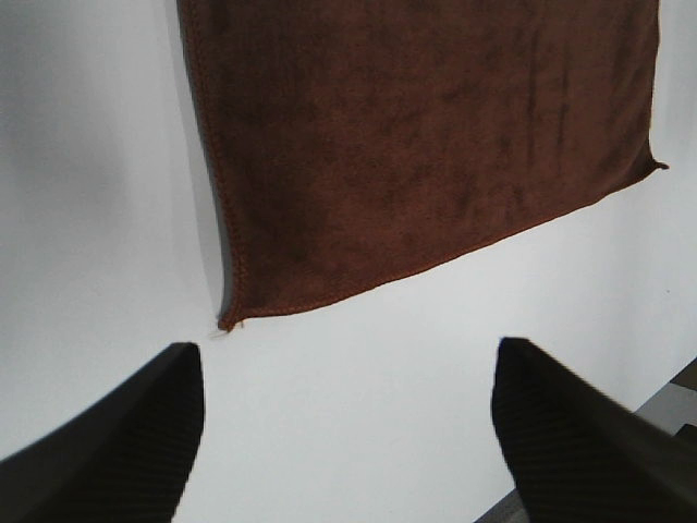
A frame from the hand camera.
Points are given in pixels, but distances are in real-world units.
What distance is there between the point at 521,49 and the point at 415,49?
roughly 7.5 centimeters

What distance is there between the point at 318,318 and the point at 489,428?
roughly 15.9 centimeters

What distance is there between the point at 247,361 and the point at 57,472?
roughly 13.2 centimeters

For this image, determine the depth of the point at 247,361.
roughly 20.1 centimeters

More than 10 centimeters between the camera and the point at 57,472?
no

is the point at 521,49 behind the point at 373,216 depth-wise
yes

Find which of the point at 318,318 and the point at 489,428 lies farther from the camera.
the point at 489,428

